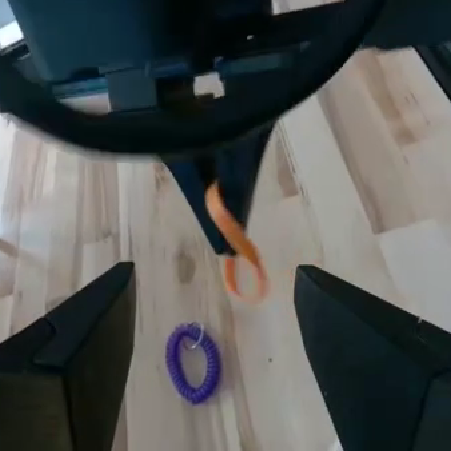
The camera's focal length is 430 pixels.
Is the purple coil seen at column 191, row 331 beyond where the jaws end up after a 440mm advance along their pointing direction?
no
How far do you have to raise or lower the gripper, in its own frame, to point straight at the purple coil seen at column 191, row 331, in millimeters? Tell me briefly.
Looks like 152mm down.
